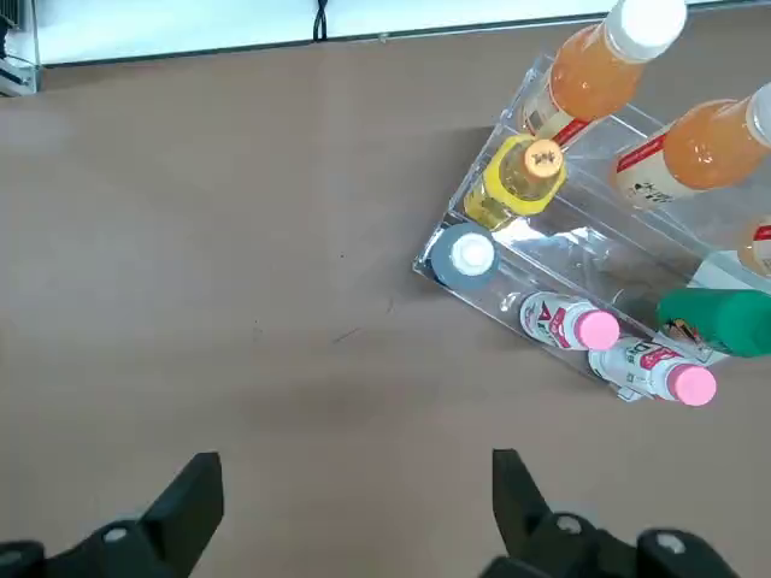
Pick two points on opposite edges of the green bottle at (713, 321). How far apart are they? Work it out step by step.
Actual size ≈ 6.0 cm
Edges: (713, 348), (715, 289)
Apparent size = √((715 − 713)² + (348 − 289)²) = 59 px
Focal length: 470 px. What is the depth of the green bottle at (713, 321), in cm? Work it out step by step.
Distance = focal length × actual size / apparent size = 470 × 6.0 / 59 = 47.8 cm
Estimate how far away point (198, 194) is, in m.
0.67
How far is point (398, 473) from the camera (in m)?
0.67
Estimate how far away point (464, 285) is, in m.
0.47
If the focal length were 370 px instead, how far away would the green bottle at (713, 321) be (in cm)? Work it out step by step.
Distance = focal length × actual size / apparent size = 370 × 6.0 / 59 = 37.6 cm
